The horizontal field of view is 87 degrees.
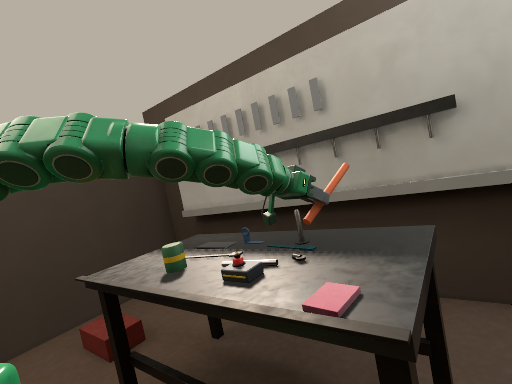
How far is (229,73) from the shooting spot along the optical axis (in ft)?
9.42

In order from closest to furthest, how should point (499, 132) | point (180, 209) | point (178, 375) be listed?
point (178, 375)
point (499, 132)
point (180, 209)

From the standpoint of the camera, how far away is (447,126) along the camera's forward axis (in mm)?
1723

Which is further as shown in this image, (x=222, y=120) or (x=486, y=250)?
(x=222, y=120)

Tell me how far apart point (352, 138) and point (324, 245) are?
116.8 centimetres

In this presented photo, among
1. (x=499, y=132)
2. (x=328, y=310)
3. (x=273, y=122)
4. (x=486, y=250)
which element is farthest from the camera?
(x=273, y=122)

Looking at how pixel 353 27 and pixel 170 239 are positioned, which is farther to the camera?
pixel 170 239

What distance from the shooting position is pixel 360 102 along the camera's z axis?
2.00 meters

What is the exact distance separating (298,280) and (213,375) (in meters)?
1.25

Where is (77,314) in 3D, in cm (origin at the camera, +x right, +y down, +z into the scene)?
(-187.6, 128.7, 283.0)

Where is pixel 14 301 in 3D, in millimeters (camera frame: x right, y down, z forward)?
(-2204, 999, 2458)

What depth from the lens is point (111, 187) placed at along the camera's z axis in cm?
326.3

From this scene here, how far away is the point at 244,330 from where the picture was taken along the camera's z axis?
212.8 centimetres

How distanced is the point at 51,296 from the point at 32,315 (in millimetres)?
200

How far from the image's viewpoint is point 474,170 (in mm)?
1679

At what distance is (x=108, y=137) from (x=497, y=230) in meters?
2.32

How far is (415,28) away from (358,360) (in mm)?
2095

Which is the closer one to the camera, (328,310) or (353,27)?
(328,310)

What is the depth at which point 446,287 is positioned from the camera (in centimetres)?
201.6

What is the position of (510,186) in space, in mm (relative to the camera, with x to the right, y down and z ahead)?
(1625, -35, 1720)

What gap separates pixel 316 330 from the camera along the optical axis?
25.77 inches

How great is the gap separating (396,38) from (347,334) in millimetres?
1968

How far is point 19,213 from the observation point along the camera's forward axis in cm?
256.0
